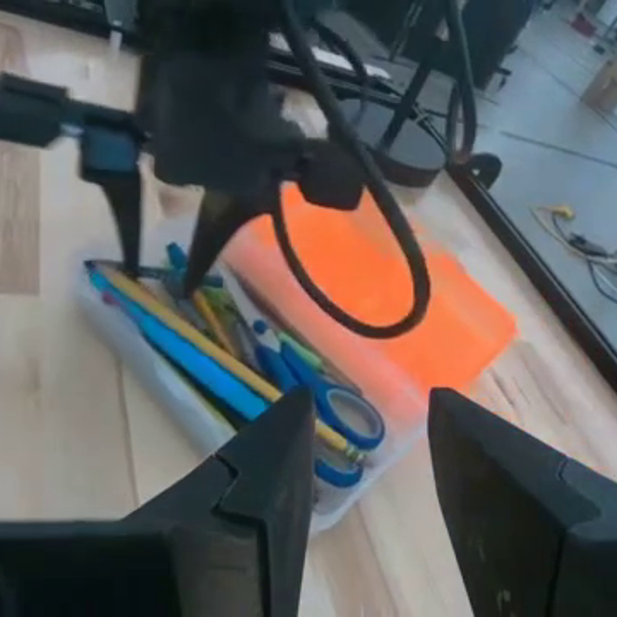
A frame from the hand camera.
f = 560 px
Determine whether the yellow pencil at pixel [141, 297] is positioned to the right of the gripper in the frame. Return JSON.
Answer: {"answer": false}
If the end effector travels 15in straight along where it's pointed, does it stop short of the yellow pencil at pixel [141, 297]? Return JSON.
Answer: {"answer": false}
